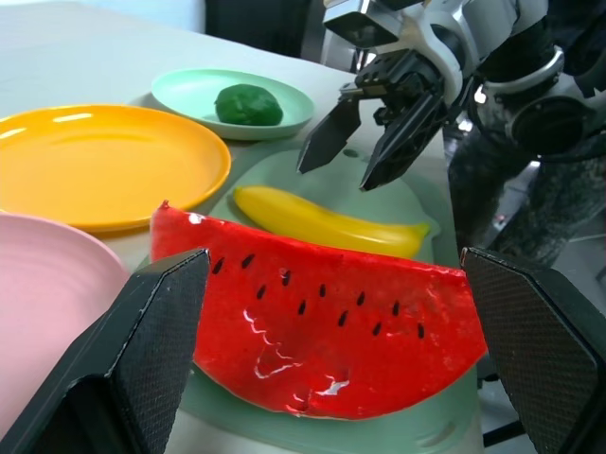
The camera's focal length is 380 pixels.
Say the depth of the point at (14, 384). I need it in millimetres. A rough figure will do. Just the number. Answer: 156
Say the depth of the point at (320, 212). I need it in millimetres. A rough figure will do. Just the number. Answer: 262
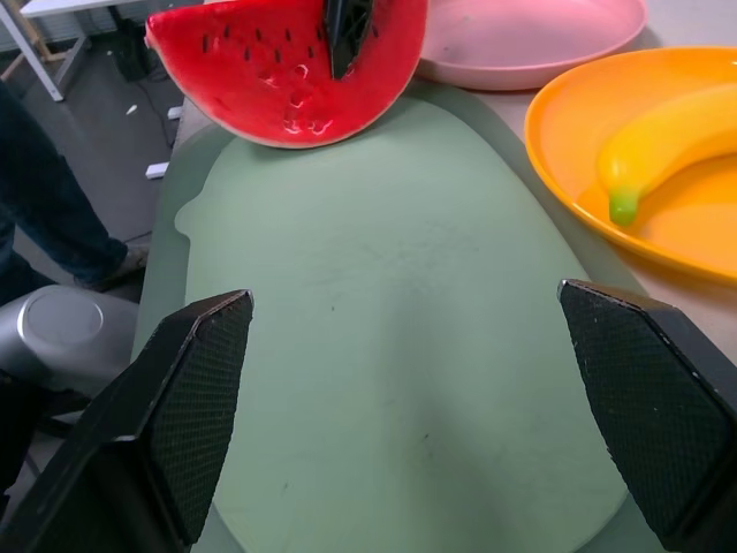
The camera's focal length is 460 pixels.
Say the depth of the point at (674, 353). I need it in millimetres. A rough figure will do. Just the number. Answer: 67
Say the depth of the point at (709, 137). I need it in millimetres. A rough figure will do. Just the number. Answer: 223
